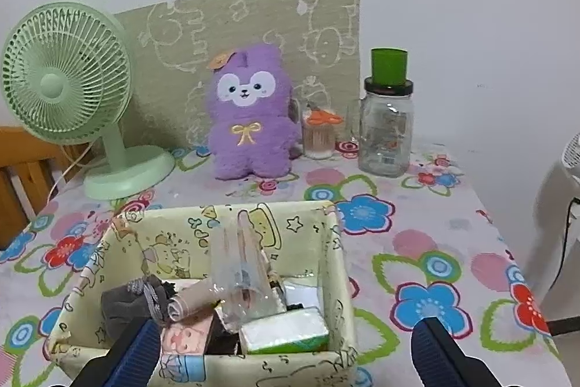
> Along the viewing direction, how far away is the purple plush toy?
Approx. 0.506 m.
> Estimate depth: the green desk fan.
Approx. 0.363 m.
> Straight-line distance, the green desk fan located at <66, 67> to the purple plush toy located at <253, 132>?
Approx. 0.282 m.
> Could you tell me whether the purple plush toy would fit into a gap 0.21 m wide?
Yes.
